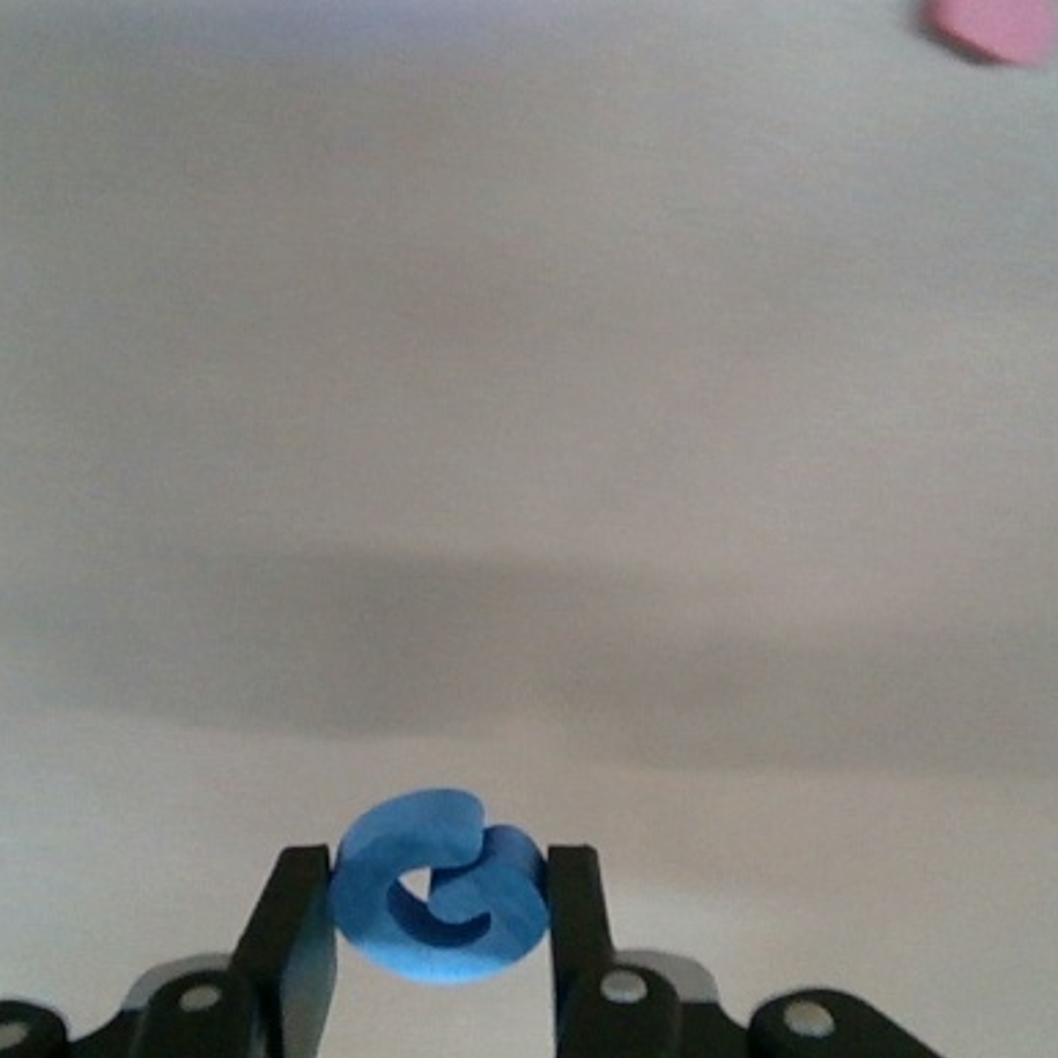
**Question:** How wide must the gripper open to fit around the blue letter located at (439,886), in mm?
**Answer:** Just about 29 mm.

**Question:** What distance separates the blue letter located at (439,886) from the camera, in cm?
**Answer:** It's about 14.4 cm away.

